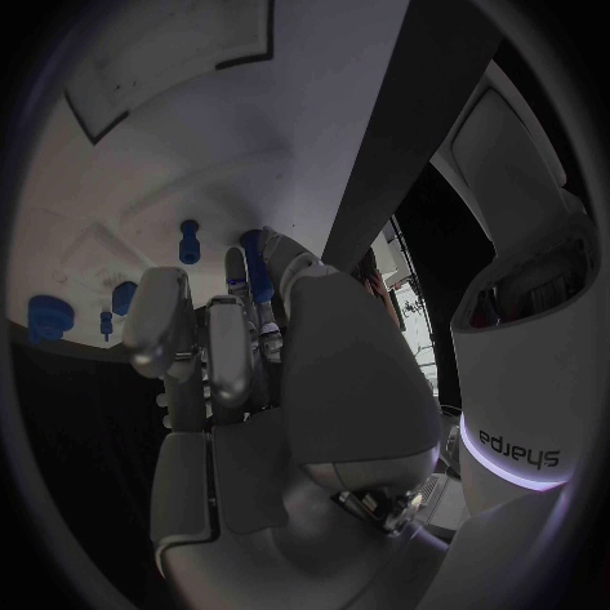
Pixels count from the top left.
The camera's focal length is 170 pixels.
closest to lens, the point at 275,206 or the point at 255,142: The point at 255,142
the point at 436,334 vs the point at 390,160 depth delta: 82.2 cm
depth at the point at 357,245: 24.9 cm
line length the point at 275,206 to the point at 255,142: 4.5 cm
